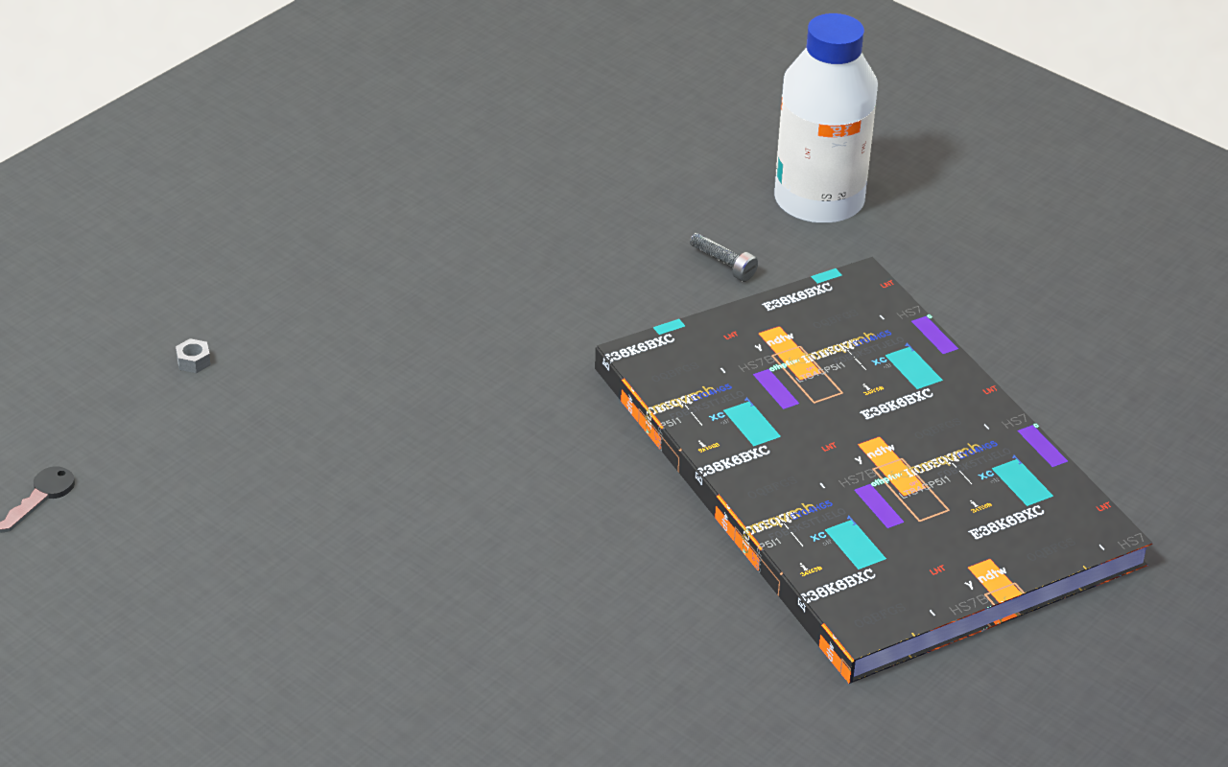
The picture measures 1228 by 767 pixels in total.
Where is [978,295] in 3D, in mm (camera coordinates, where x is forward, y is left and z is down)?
(1383, -197, -47)

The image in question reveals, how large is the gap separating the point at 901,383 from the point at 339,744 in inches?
14.00

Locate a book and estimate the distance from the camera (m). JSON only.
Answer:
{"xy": [868, 466], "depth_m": 1.254}

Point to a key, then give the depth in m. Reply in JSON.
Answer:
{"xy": [41, 493], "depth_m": 1.242}

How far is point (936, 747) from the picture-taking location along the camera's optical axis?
3.733 feet

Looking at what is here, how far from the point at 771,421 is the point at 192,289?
0.326 m

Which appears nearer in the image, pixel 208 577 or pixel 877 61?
pixel 208 577

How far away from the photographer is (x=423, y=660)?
3.838ft

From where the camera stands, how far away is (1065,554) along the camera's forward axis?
1.211 meters

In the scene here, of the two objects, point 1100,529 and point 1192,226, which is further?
point 1192,226

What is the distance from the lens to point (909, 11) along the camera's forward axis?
1597 mm

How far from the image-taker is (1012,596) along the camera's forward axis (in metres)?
1.189

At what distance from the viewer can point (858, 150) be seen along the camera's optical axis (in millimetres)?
1404

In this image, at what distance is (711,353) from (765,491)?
0.106 m

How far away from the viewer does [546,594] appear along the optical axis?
3.948 feet

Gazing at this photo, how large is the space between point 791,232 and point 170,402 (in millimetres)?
358

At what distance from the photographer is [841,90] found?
137.8cm

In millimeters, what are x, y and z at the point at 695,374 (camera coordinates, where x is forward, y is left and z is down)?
(1303, -41, -5)

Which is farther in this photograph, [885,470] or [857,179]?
[857,179]
